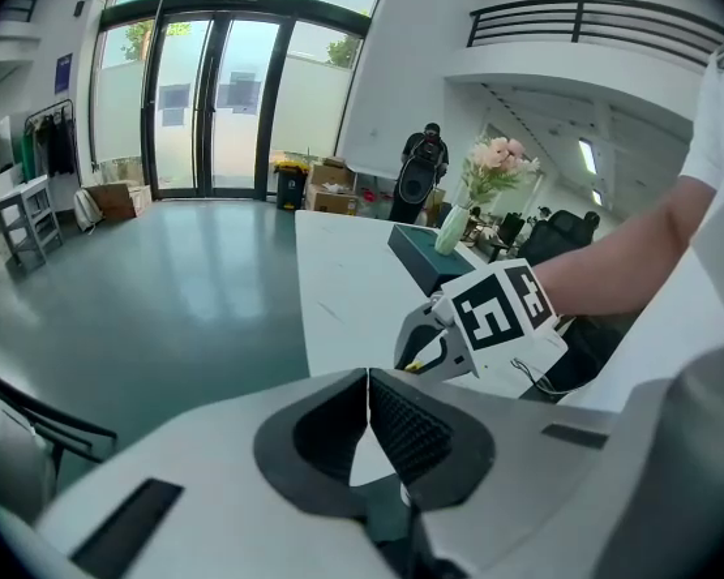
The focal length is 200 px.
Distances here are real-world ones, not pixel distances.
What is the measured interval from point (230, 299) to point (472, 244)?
4482 millimetres

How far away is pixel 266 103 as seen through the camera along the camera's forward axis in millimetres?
1692

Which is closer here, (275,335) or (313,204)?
(275,335)

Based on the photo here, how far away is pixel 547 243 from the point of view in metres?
1.063

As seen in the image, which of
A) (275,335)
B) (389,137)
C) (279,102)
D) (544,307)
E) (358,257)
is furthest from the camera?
(389,137)

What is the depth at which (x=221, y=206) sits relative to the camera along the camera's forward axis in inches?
84.12

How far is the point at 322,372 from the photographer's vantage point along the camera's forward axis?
0.253m

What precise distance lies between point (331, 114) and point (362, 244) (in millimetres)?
2739

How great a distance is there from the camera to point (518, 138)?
8.979 ft

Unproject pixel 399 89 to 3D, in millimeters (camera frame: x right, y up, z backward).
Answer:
(489, 2645, -1834)

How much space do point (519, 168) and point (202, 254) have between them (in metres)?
2.076

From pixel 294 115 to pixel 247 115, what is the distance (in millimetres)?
609

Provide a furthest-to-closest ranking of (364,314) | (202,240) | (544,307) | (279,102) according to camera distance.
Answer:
(279,102)
(202,240)
(364,314)
(544,307)

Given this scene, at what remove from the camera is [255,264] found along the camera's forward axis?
1.564m

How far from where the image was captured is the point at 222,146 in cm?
186.6

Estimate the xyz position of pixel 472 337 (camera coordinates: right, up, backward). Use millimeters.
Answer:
(97, -44, -159)

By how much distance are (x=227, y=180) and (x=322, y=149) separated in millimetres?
1417

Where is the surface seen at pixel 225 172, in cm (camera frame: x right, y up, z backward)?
(-188.5, 154.9, -210.7)

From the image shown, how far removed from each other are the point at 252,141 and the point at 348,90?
4.811 feet

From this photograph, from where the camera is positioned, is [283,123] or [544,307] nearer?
[544,307]

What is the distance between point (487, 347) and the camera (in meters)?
0.148

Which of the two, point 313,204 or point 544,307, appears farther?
point 313,204

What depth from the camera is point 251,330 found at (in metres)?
1.122
